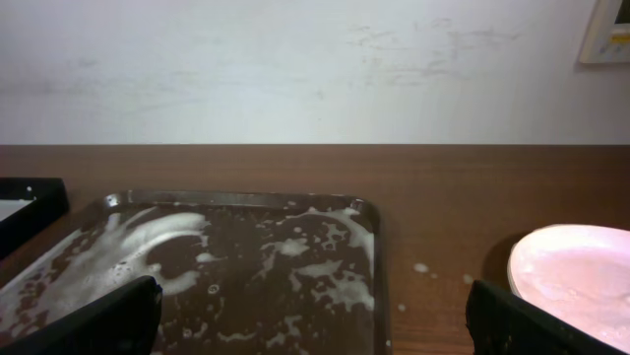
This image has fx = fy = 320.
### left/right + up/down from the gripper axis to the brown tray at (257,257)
Move 6.2 cm left and 15.8 cm down.

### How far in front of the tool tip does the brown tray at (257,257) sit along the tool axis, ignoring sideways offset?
21.2 cm more.

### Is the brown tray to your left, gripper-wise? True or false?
True

